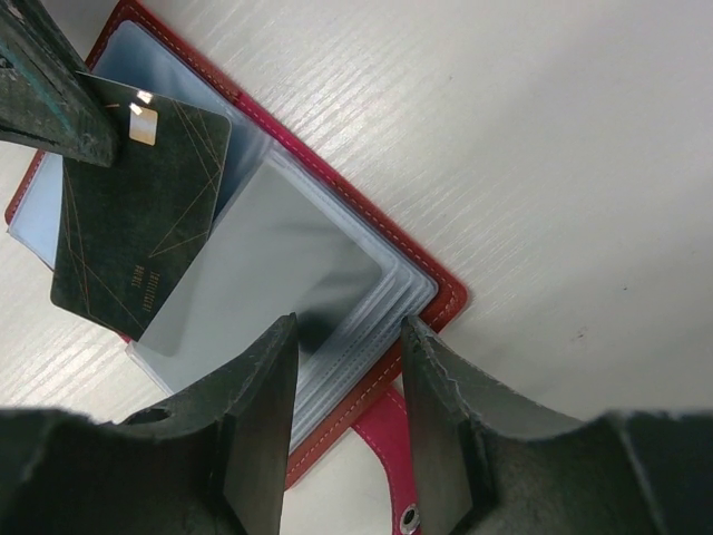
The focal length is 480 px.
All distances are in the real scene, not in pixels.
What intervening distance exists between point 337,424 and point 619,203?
0.113m

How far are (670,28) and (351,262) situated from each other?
0.108m

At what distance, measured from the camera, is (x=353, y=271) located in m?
0.145

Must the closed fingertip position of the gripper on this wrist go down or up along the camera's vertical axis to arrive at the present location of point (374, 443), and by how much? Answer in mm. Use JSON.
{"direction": "down", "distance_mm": 43}

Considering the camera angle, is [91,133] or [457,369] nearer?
[457,369]

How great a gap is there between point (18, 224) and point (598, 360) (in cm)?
20.7

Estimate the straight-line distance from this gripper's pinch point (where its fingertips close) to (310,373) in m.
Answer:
0.022

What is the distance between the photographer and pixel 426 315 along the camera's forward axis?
6.08 inches

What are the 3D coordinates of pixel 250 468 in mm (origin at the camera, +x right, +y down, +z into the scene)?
(-17, 32, 76)

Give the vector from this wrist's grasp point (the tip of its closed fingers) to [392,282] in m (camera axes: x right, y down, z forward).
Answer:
(0.013, -0.013, -0.005)

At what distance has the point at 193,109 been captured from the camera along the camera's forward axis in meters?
0.147

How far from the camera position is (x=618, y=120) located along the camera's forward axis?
135 millimetres

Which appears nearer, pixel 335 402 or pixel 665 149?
pixel 665 149

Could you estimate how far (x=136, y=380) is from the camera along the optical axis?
192 mm

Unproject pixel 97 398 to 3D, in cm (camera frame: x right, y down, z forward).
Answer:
(-10.8, 5.4, 19.8)

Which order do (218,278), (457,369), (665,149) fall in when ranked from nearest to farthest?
(457,369)
(665,149)
(218,278)

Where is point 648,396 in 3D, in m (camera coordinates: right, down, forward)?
(0.087, 0.038, 0.142)

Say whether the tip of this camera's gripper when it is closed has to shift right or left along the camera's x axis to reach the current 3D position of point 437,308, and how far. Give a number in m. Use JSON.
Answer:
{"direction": "right", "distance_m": 0.028}

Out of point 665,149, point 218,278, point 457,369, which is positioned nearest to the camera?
point 457,369

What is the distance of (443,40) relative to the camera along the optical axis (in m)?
0.145

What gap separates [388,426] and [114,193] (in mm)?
121

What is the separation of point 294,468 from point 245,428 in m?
0.111

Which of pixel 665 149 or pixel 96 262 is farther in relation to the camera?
pixel 96 262

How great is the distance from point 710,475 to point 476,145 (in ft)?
0.414

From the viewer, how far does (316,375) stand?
155 mm

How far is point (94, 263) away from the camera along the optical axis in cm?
16.7

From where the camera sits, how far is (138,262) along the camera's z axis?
0.538ft
